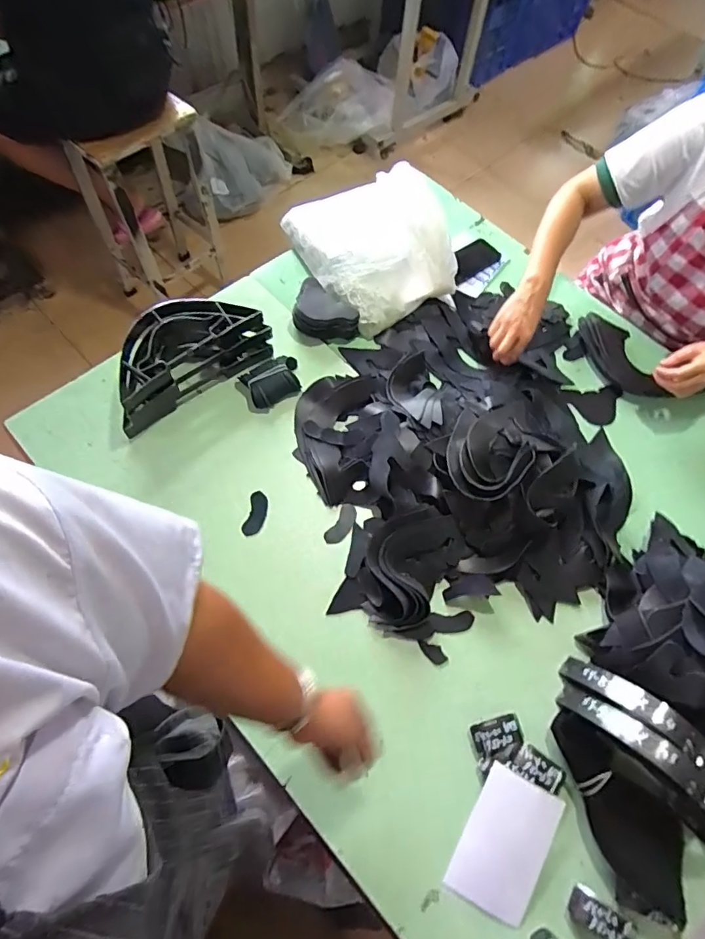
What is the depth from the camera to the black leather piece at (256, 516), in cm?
79.3
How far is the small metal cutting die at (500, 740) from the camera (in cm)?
66.7
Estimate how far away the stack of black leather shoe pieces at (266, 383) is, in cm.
87.6
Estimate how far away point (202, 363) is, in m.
0.78
